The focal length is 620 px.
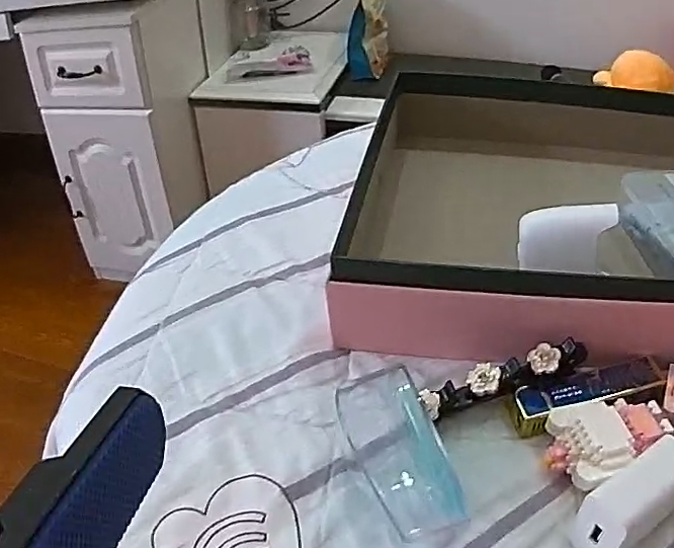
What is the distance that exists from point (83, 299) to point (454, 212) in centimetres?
124.1

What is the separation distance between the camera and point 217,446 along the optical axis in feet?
0.91

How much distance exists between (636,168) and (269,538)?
0.38 metres

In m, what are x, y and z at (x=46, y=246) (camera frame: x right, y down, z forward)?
(-0.807, -0.058, 1.591)

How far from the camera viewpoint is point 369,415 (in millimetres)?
289

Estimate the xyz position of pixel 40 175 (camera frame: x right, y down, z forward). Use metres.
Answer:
(-0.986, -0.298, 1.879)

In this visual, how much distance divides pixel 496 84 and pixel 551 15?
1.06 m

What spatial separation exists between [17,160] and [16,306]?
791 millimetres

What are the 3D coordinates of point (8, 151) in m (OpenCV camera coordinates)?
(-1.194, -0.404, 1.991)

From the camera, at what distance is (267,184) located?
0.45 meters

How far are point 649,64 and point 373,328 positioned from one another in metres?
1.06

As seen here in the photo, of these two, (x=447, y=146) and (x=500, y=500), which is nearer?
(x=500, y=500)

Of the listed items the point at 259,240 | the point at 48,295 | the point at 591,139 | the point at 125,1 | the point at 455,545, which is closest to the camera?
the point at 455,545

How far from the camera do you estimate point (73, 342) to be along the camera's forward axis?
1323 millimetres

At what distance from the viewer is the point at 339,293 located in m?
0.30

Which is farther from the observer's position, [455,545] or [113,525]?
[455,545]

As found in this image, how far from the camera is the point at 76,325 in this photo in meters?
1.36

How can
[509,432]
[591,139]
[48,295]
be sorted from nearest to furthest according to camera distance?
[509,432] → [591,139] → [48,295]

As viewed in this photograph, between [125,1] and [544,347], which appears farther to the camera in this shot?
[125,1]

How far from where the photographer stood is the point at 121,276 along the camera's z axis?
1.46 meters

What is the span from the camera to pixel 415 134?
482 mm

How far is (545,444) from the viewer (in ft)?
0.88

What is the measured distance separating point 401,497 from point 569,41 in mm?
1374
